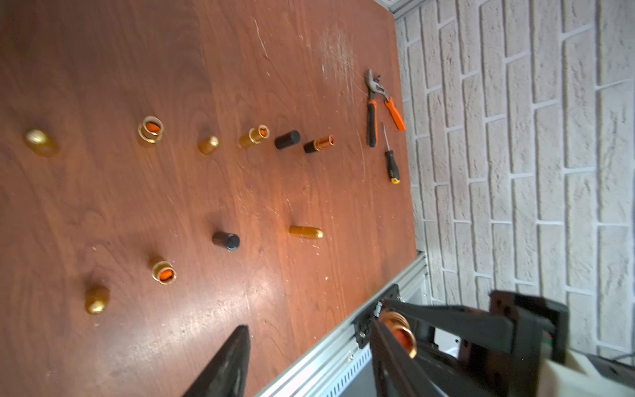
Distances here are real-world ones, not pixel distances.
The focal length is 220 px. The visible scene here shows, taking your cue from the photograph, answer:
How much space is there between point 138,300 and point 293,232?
22.2cm

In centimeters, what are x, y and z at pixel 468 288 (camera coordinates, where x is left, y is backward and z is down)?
(-49.1, -70.1, 24.9)

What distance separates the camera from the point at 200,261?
0.30m

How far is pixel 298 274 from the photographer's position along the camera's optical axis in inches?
16.11

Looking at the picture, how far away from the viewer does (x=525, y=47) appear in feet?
1.69

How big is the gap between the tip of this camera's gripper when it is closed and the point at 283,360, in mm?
359

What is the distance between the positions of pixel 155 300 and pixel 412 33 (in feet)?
2.88

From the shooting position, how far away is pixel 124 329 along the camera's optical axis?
24.8cm

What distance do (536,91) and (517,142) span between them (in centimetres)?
10.7

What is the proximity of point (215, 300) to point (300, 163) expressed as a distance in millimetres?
249

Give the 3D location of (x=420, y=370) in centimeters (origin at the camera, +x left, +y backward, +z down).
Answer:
(-3.2, -6.6, 4.6)

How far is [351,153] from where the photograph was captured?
0.51 m

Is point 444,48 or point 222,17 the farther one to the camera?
point 444,48

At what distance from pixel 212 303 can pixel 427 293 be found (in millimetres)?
756

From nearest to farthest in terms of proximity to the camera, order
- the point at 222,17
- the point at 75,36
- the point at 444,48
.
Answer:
the point at 75,36 < the point at 222,17 < the point at 444,48

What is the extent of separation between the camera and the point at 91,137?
0.23 metres

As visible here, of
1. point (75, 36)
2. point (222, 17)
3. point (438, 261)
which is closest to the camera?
point (75, 36)

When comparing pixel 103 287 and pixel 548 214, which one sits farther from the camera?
pixel 548 214

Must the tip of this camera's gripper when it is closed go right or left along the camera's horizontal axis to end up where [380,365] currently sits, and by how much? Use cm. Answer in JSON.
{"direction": "right", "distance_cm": 2.5}

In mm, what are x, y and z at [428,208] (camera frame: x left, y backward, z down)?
(-387, -742, 14)

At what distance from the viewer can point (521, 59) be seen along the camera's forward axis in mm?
523

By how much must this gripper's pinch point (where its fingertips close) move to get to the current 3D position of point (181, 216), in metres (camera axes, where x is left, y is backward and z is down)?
(0.169, -0.191, -0.036)

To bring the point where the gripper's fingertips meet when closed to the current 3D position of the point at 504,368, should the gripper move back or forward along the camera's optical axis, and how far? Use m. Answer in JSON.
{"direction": "forward", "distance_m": 0.057}

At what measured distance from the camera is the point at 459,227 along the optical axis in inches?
26.95

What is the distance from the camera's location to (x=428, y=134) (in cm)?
69.9

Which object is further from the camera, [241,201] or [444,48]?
[444,48]

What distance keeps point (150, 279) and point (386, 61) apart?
70.1cm
